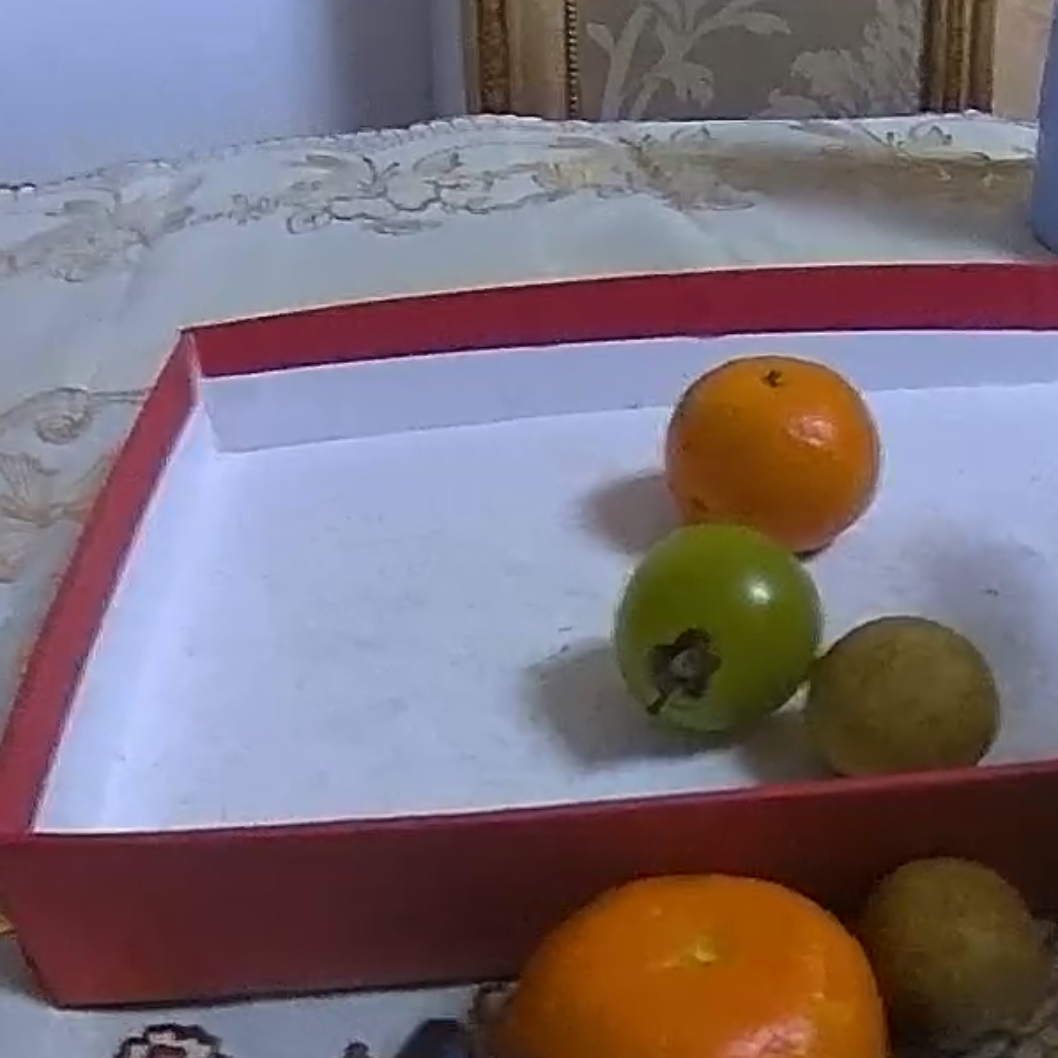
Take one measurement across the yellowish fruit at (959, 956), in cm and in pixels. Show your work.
Actual size ≈ 2.4 cm
Opposite edges: (921, 860), (989, 1031)
Size in the image = √((989 - 921)² + (1031 - 860)²) = 184 px
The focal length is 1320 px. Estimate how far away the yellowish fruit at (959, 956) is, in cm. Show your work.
Distance from the camera = focal length · actual size / size in the image = 1320 · 2.4 / 184 = 17.2 cm
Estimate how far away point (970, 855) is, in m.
0.172
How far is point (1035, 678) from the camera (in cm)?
23.6
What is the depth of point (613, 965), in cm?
14.3
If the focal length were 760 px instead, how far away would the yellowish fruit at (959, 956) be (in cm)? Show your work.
Distance from the camera = focal length · actual size / size in the image = 760 · 2.4 / 184 = 9.9 cm
